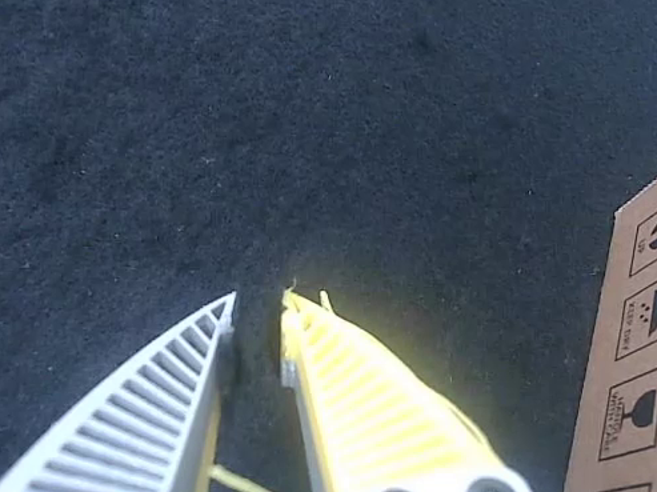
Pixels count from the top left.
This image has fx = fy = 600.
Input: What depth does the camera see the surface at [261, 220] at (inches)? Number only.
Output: 7.7
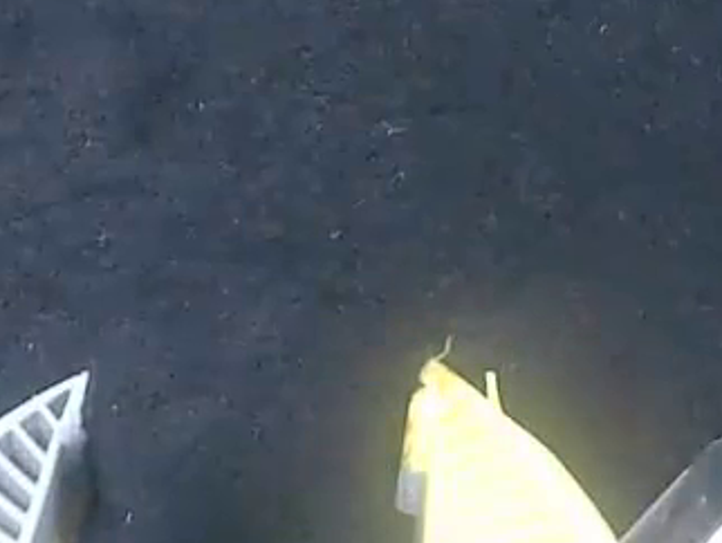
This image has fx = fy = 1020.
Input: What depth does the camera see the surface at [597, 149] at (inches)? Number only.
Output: 8.7
